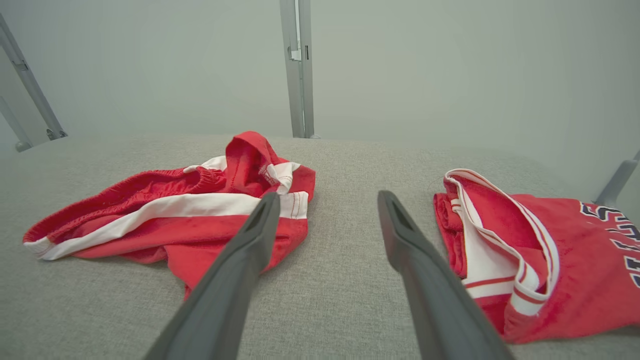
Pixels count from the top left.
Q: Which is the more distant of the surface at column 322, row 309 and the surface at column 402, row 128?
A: The surface at column 402, row 128
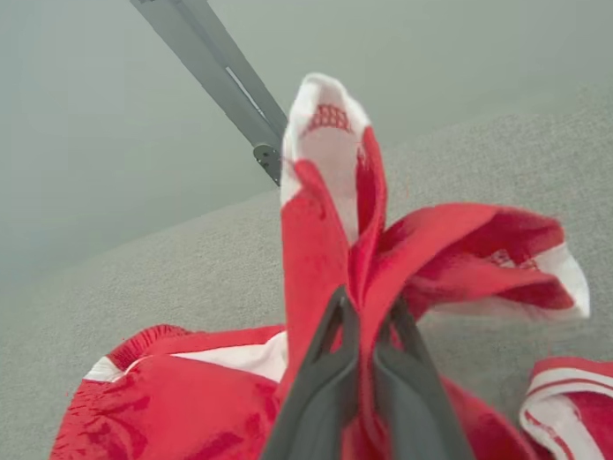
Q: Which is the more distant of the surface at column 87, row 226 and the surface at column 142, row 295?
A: The surface at column 87, row 226
